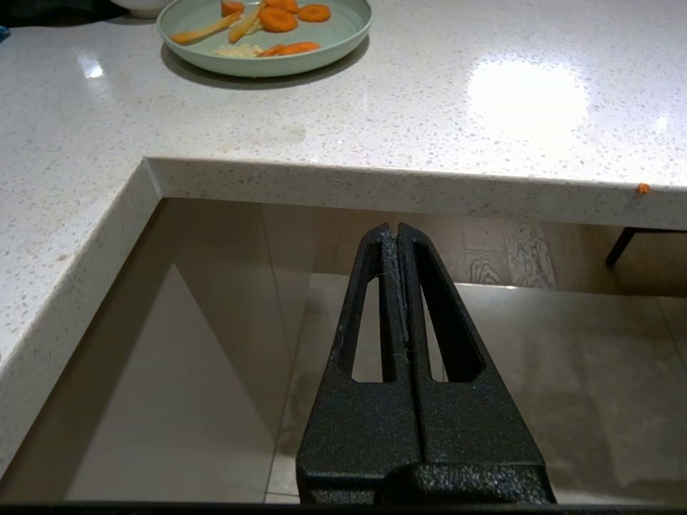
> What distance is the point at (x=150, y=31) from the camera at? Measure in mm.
It's roughly 475 millimetres from the lens.
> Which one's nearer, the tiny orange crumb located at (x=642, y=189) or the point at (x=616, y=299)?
That would be the tiny orange crumb located at (x=642, y=189).
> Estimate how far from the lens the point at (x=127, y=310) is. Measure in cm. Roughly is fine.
Looks like 35 centimetres.
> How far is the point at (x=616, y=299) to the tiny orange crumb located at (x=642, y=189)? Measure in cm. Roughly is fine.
Looks like 119 centimetres.
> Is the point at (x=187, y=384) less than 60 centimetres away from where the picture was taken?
yep
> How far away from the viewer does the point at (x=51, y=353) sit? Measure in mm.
It's roughly 243 millimetres from the lens.
